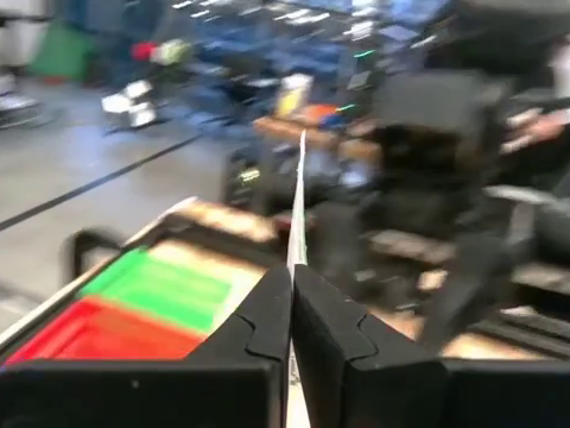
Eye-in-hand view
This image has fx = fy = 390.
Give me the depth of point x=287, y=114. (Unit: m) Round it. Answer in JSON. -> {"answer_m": 2.04}
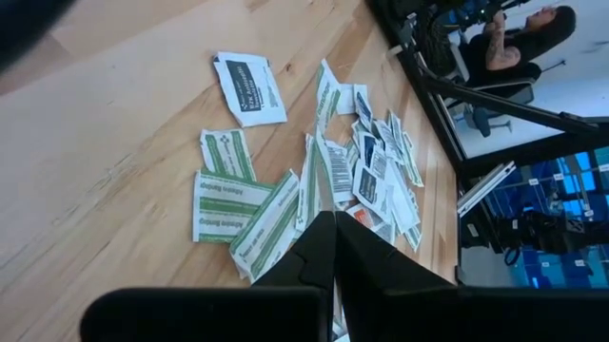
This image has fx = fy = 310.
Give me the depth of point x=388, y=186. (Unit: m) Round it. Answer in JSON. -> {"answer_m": 0.34}
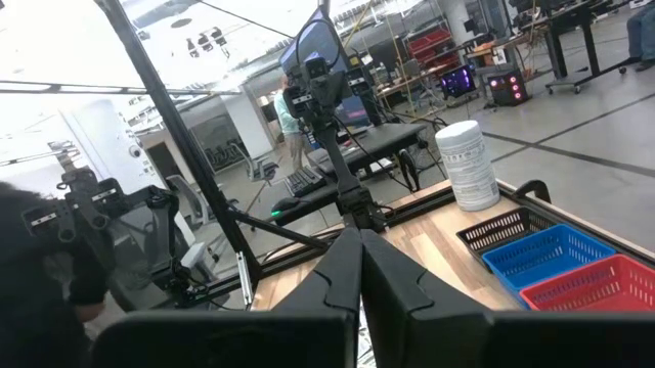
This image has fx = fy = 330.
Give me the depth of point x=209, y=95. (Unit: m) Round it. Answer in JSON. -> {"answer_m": 4.10}
